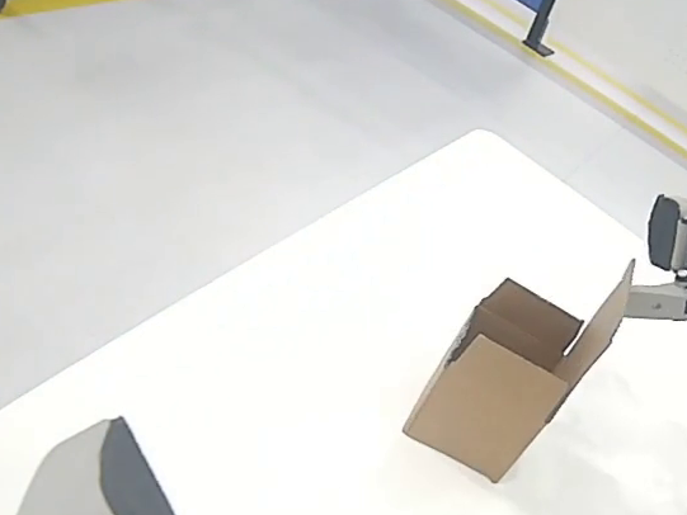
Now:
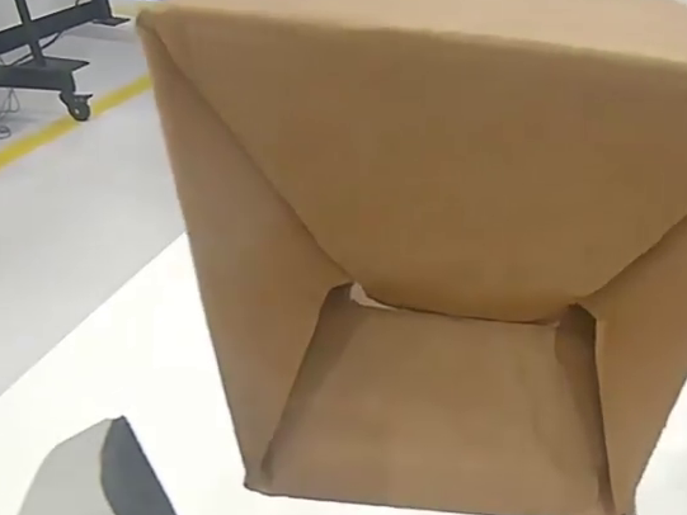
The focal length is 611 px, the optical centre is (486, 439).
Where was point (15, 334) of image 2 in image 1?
[135, 159]
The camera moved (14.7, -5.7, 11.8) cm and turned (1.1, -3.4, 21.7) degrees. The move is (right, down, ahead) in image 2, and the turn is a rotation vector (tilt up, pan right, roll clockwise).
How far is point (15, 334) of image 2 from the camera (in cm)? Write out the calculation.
In image 1: (135, 159)
Lens distortion: too large to triangulate
Depth by eye ≈ 134.9 cm
